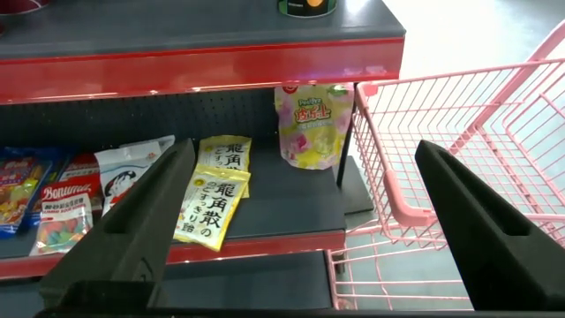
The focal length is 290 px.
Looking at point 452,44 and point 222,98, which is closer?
point 222,98

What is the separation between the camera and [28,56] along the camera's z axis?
270 millimetres

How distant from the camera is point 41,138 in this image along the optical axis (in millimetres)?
732

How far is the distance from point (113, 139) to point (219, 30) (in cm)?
60.4

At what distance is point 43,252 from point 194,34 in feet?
1.907

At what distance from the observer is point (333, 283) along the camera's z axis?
89.7 cm

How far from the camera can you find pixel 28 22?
31.4cm

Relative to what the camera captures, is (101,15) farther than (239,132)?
No

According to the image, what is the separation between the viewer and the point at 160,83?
282mm

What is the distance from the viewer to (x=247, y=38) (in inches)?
10.76

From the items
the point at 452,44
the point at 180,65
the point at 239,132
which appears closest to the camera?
the point at 180,65

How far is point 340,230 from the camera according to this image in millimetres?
605

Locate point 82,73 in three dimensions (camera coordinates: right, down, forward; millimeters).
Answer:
(-187, -83, 276)

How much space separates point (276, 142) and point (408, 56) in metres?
1.692

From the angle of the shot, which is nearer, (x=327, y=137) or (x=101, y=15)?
(x=101, y=15)

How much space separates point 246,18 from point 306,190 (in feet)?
1.438

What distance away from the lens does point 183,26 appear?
0.955ft

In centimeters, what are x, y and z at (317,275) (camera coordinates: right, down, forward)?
(11.8, 36.3, 93.1)

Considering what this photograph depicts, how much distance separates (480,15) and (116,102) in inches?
114.67

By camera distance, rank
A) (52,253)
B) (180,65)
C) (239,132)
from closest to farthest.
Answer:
(180,65)
(52,253)
(239,132)

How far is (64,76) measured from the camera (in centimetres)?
27.6

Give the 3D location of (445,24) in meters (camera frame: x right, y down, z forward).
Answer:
(1.334, -1.109, 2.343)

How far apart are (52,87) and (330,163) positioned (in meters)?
0.543
